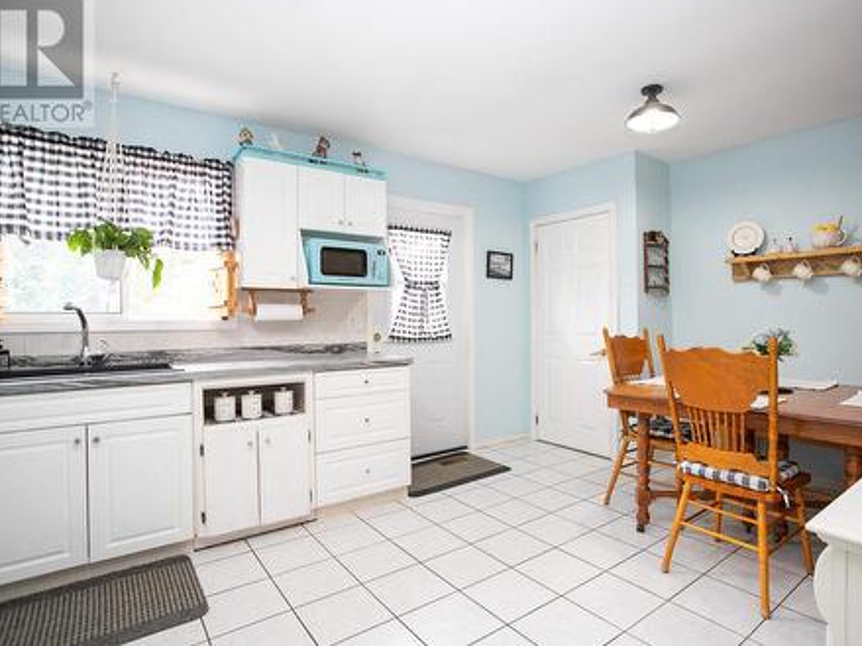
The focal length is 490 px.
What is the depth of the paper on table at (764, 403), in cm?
222.2
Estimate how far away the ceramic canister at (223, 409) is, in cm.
258.2
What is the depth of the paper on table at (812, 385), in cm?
280.0
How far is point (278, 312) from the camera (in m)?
3.119
